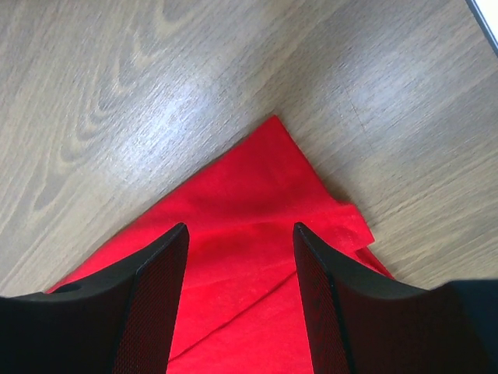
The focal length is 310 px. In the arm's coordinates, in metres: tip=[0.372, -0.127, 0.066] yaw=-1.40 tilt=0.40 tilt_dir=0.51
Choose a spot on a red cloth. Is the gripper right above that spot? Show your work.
Red cloth: at (241, 319)
Where the gripper would land: (252, 182)
Error right in the picture ≈ -0.010 m
Error up in the picture ≈ -0.134 m
Picture right, in the arm's axes = (cos(yaw), sin(yaw)) = (cos(-1.40), sin(-1.40)) = (0.170, -0.985)
Picture up, in the arm's axes = (-sin(yaw), cos(yaw)) = (0.985, 0.170)
Move = error right × picture right + error up × picture up = -0.010 × (0.170, -0.985) + (-0.134) × (0.985, 0.170) = (-0.134, -0.013) m
Goal = tip + move = (0.372, -0.127) + (-0.134, -0.013) = (0.238, -0.140) m
Length of the move = √((-0.134)² + (-0.013)²) = 0.135 m
Lined up (within 0.02 m)? 0.135 ≥ 0.02, so no
